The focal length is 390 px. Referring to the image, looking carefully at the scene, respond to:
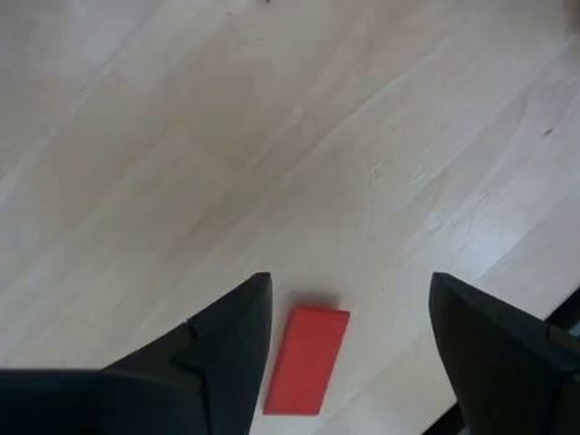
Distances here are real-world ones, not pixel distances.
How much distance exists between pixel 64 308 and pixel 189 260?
0.04m

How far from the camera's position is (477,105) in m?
0.13

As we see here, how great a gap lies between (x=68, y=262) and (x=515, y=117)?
15.4 centimetres

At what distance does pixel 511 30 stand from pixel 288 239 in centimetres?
10.0

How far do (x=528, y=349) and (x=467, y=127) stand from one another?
0.298 ft

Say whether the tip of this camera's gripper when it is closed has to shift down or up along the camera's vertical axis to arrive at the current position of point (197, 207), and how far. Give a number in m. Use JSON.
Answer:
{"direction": "up", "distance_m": 0.023}

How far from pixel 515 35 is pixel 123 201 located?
0.14 metres

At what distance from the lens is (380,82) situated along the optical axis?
12.1cm

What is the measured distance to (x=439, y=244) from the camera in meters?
0.14

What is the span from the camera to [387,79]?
0.399 feet

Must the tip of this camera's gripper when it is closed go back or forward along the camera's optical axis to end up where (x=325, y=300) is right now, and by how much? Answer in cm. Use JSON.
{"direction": "forward", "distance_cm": 3.3}

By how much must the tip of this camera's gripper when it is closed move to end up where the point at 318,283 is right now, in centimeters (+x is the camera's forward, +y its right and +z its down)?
(3.0, -0.4, 0.3)

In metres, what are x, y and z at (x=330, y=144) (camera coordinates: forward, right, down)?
(0.124, 0.013, -0.023)

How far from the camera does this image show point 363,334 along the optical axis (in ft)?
0.49

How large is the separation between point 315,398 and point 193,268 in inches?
2.73

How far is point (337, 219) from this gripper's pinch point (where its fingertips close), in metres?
0.03

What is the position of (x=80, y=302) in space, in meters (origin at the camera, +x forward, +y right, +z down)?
(0.124, -0.065, 0.027)

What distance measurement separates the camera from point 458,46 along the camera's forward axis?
12.3 cm

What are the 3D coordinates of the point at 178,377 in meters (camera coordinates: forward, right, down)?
(0.051, -0.015, 0.021)

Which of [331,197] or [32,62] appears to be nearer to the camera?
[32,62]

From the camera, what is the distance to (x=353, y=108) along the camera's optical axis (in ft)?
0.40

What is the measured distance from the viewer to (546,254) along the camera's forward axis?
6.15 inches

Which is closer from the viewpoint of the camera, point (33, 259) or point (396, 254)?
point (33, 259)

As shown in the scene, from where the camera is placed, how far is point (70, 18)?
0.331ft

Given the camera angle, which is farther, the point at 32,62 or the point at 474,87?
the point at 474,87
